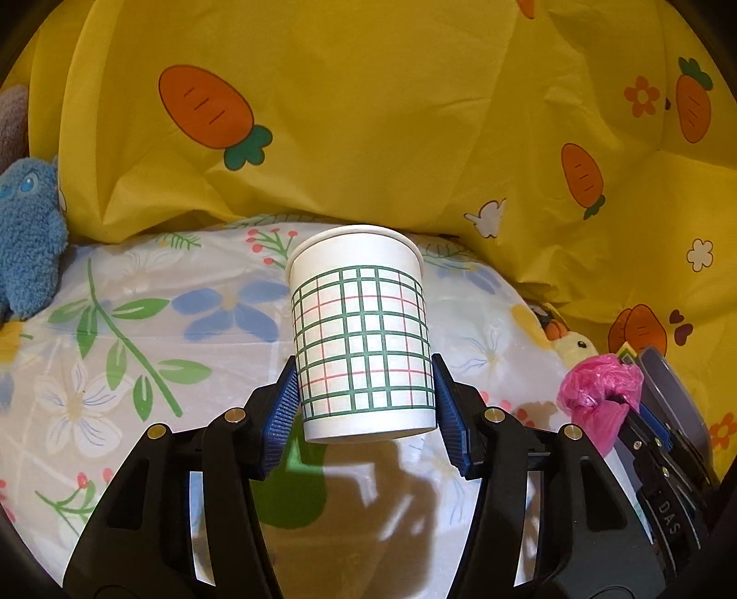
1. How far is point (155, 132) from where the picture was taken? Measure in cm. A rough figure will do.
Approximately 20 cm.
2. what depth is point (409, 217) at
Measure in cm. A rough figure will do.
32 cm or so.
3. From the camera, how far is point (465, 503)? Measure in cm. A rough figure will do.
That's 14 cm.
4. ok so point (138, 285) and point (323, 499), which one is further away from the camera in this shot
Point (138, 285).
5. Estimate how far from the lens point (196, 484) is. Measure in cm. A rough figure will do.
11 cm.
6. 16 cm — is point (557, 178) closer than that to the camera? (yes/no)
no
